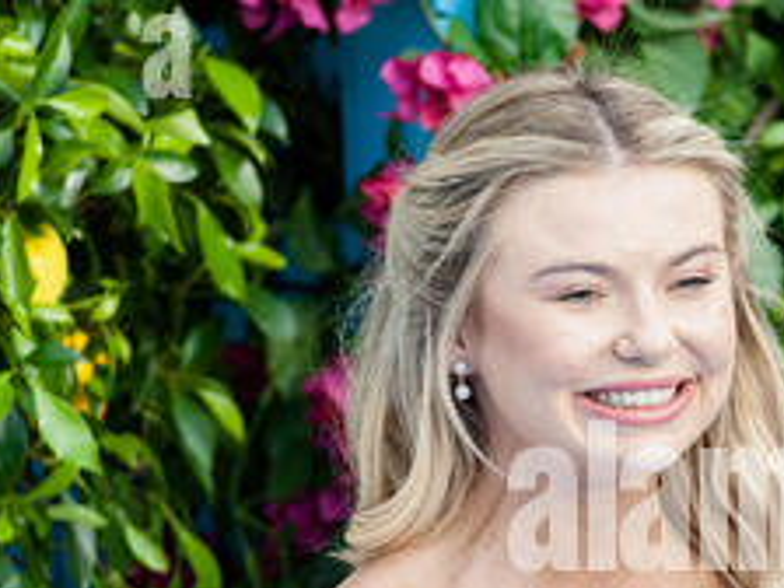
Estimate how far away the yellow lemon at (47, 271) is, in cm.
319.6
